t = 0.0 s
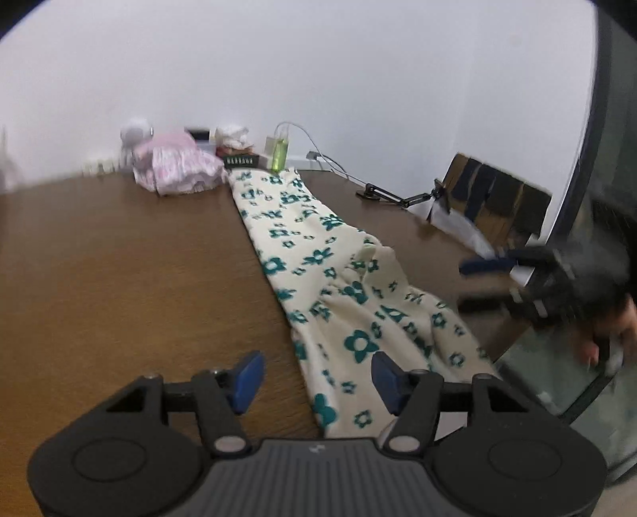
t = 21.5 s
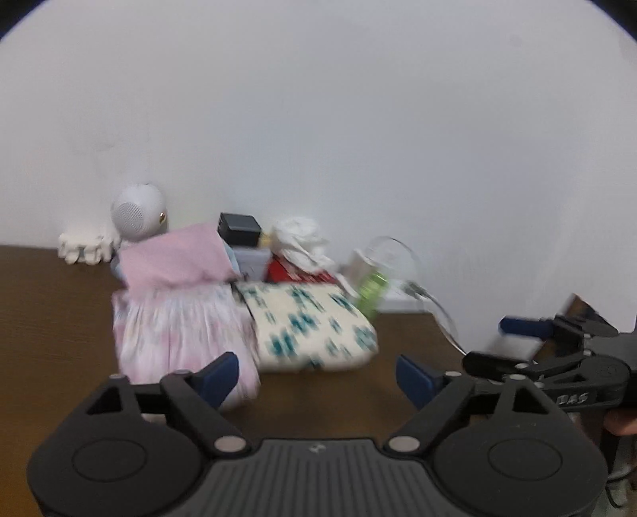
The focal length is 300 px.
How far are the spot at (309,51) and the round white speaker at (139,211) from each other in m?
About 0.330 meters
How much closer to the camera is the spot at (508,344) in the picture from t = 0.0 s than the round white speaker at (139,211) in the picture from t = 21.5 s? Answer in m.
0.045 meters
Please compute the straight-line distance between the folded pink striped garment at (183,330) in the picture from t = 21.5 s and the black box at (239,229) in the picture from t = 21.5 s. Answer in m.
About 0.180 meters
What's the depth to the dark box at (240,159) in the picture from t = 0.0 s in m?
About 0.680 meters
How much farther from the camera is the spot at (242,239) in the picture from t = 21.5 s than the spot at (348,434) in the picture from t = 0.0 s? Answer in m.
0.215 meters
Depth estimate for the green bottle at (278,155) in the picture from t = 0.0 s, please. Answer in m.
About 0.700 meters
